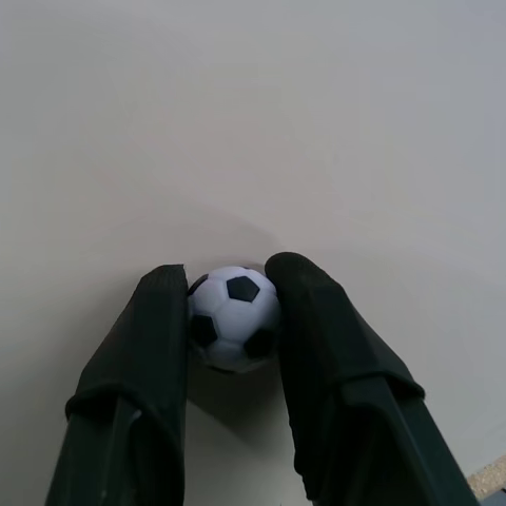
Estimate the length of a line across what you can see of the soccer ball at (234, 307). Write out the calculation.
Physical size: about 2.1 cm
Edge pixels: (234, 266), (234, 372)
Size in the image = 372 - 266 = 106 px
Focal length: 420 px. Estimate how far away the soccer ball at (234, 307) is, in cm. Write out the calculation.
Depth = focal length * physical size / size in the image = 420 * 2.1 / 106 = 8.3 cm
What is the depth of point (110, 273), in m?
0.100
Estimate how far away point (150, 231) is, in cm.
10.6
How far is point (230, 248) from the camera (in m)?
0.104
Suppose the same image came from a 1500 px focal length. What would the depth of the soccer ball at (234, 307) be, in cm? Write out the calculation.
Depth = focal length * physical size / size in the image = 1500 * 2.1 / 106 = 29.7 cm
